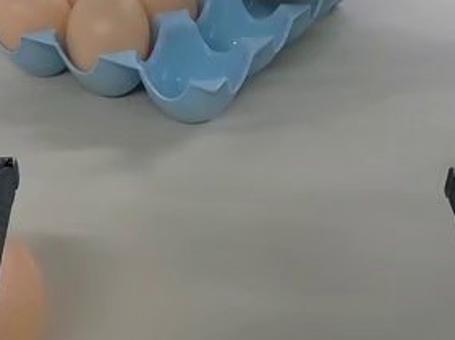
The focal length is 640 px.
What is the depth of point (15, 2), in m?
0.299
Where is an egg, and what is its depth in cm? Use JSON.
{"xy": [109, 23], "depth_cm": 28.1}
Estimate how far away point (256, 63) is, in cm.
29.4
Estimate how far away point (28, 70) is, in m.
0.315
